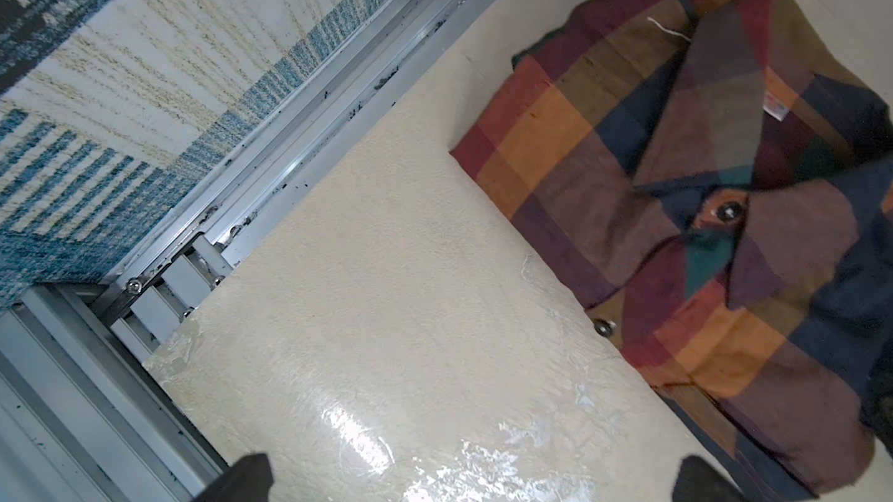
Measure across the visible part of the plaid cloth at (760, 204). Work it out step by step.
Physical size ~ 24.1 cm
Endpoints: (608, 335), (881, 100)
Apparent size = sqrt((881 - 608)**2 + (335 - 100)**2) = 360 px
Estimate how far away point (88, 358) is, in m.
0.281
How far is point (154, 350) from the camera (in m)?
0.282
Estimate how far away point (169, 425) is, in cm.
27.8
